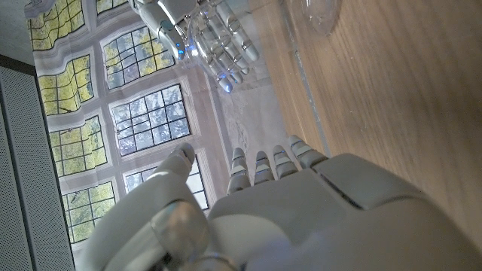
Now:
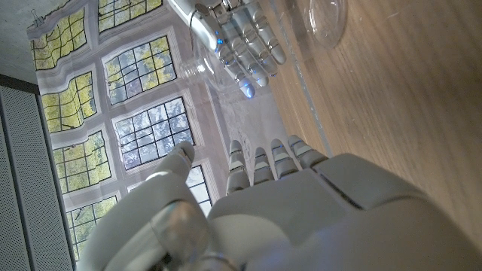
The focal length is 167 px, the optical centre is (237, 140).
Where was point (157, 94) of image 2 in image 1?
[155, 80]
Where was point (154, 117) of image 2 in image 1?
[150, 104]
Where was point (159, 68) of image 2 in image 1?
[157, 54]
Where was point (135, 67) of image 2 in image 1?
[133, 51]
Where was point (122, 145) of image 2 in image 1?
[118, 131]
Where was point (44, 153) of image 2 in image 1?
[43, 136]
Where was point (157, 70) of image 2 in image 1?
[155, 55]
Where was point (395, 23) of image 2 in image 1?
[401, 0]
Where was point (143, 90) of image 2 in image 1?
[140, 76]
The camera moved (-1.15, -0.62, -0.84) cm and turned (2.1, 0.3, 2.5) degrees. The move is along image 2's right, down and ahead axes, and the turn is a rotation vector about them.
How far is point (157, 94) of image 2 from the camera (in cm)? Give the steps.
Same point in image 1: (155, 80)
Lens distortion: small, but non-square pixels can throw off triangulation
Estimated depth: about 58.6 cm
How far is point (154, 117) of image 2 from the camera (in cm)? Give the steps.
Same point in image 1: (150, 104)
Lens distortion: small
With the camera's turn undone = (150, 104) rotated by (-2.1, -0.3, -2.5) degrees = (148, 114)
Disparity in x = 148 - 154 = -6 px, too small to triangulate
Estimated depth: about 58.1 cm
